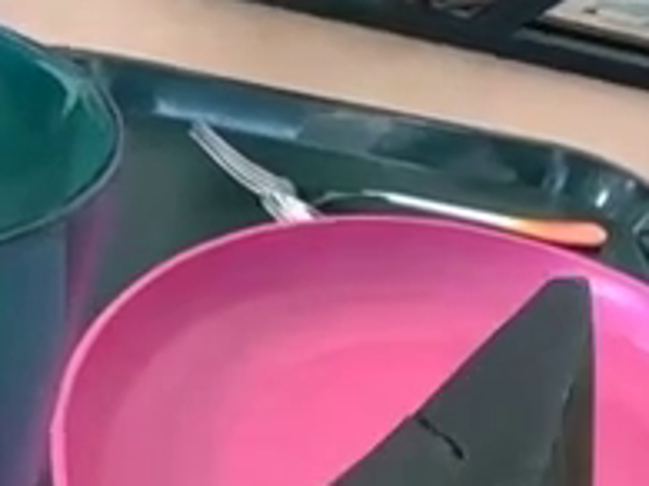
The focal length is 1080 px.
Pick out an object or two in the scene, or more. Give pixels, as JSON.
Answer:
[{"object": "plate", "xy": [387, 397]}]

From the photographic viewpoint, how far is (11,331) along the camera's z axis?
0.512 feet

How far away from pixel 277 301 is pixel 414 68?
38.1 centimetres

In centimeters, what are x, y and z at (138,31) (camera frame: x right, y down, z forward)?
(-11.4, -13.5, 71.3)

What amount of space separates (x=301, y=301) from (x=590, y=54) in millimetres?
487

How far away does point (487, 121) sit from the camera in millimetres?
693

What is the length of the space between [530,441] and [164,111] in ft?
1.741

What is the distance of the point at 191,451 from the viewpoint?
35.1 centimetres

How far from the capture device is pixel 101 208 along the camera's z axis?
16.3cm

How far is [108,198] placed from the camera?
16.6cm

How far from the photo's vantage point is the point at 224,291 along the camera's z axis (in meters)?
0.399

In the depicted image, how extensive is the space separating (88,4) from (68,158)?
0.580 m

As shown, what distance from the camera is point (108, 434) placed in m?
0.342

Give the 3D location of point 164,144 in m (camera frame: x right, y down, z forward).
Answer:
(-0.075, -0.049, 0.556)

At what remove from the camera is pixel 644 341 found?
42.1 centimetres
